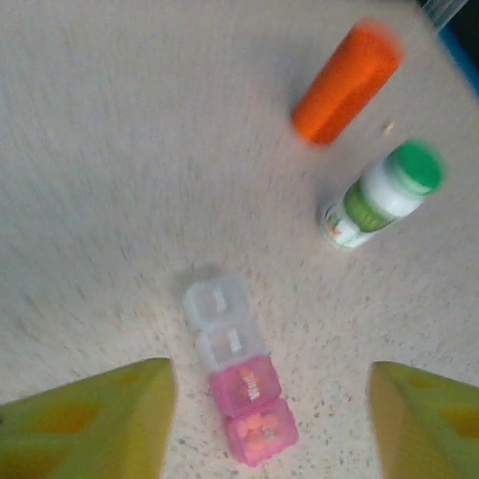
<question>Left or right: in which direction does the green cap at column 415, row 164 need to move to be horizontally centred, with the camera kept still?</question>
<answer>Left</answer>
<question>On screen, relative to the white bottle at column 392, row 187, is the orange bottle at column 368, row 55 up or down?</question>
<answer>Up</answer>
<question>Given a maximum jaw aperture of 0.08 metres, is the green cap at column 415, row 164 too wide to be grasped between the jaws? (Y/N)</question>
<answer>N</answer>
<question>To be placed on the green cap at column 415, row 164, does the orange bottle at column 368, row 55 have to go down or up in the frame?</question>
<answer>Down</answer>
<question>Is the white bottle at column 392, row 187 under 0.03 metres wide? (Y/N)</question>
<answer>N</answer>
